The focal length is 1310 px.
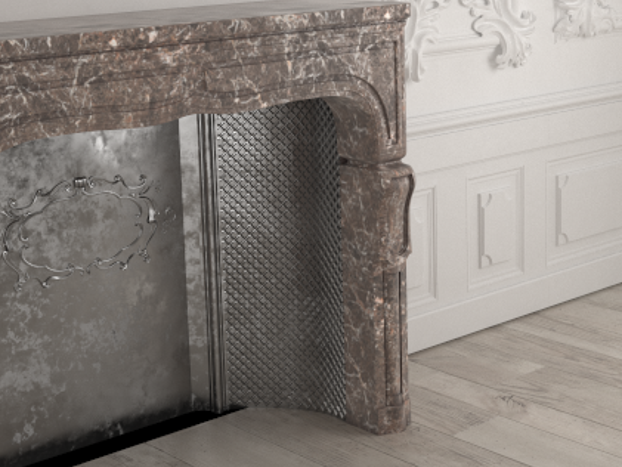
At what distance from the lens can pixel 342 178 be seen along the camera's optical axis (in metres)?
3.75

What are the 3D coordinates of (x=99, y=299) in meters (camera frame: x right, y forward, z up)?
(-0.61, 3.78, -0.19)

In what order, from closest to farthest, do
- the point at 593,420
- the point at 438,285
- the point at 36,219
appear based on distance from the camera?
the point at 36,219 → the point at 593,420 → the point at 438,285

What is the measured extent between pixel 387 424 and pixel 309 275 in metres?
0.49

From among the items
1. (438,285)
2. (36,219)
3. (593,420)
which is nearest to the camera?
(36,219)

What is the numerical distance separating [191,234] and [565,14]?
1.72 m

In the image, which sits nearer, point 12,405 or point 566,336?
point 12,405

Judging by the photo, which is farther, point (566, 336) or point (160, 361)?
point (566, 336)

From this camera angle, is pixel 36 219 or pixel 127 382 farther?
pixel 127 382

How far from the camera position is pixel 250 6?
362 centimetres

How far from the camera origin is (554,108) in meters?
4.78

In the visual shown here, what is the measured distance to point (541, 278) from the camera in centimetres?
489

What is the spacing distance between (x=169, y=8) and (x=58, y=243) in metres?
0.73

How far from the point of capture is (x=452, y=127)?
14.6 ft

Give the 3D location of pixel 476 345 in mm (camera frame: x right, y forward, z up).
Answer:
(576, 4577, -385)

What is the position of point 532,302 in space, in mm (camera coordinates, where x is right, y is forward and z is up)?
(825, 4877, -253)

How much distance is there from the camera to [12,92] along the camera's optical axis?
2.86m

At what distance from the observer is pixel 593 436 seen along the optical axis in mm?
3768

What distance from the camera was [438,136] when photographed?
14.5 ft

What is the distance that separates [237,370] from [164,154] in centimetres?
71

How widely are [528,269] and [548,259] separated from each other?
0.42ft

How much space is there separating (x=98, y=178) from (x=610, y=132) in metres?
2.22

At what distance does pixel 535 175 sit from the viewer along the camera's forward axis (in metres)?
4.80
